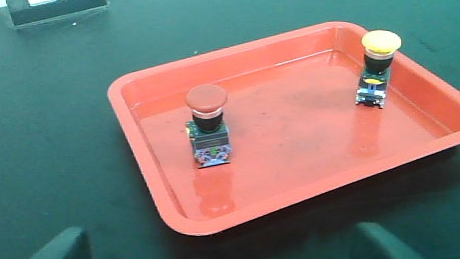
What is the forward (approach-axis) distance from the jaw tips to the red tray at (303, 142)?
36.6 cm
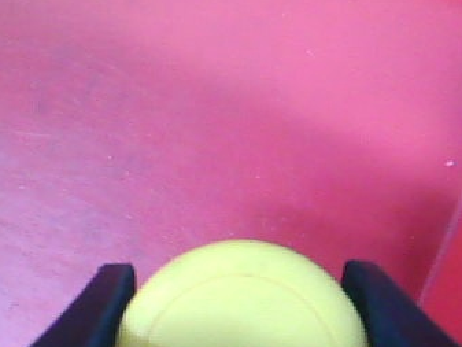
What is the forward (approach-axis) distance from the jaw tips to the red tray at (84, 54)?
10.4 cm
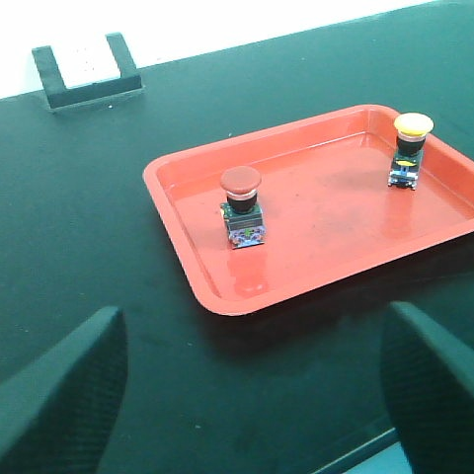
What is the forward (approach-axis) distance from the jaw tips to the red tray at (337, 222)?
36.7 cm
